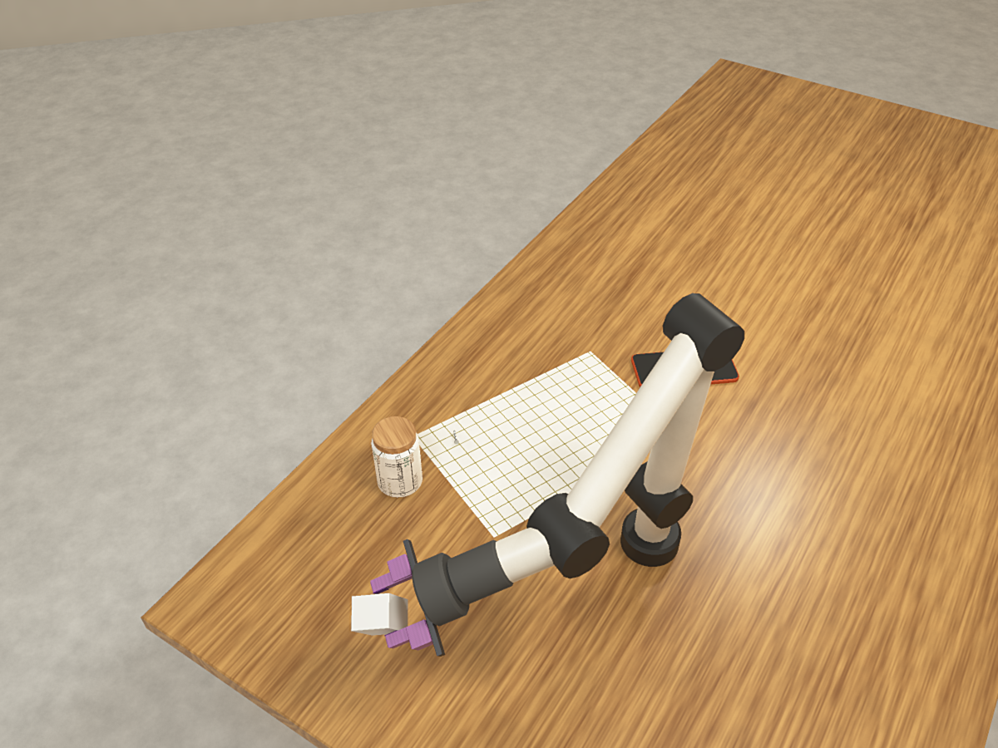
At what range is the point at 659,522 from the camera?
1121 millimetres

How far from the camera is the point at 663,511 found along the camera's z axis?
3.634ft

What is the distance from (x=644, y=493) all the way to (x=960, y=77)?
10.092ft

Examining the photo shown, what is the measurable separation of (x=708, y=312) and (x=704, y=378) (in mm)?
78

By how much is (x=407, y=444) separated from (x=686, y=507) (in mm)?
365

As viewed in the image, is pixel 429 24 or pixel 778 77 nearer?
pixel 778 77

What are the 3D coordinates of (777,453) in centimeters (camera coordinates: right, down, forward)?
(40.1, 11.5, 133.0)

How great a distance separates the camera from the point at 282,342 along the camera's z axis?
242.0 cm

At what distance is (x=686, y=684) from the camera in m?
1.077

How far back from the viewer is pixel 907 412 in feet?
4.549

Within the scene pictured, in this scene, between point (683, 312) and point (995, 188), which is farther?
point (995, 188)

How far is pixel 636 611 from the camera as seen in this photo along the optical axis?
3.761ft

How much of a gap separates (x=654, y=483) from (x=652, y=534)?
9.5 cm

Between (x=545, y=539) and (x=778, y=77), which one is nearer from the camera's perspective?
(x=545, y=539)

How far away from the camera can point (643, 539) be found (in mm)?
1181

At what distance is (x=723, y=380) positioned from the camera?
4.684ft

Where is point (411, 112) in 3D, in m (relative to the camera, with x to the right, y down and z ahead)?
(-0.313, -0.933, 3.292)
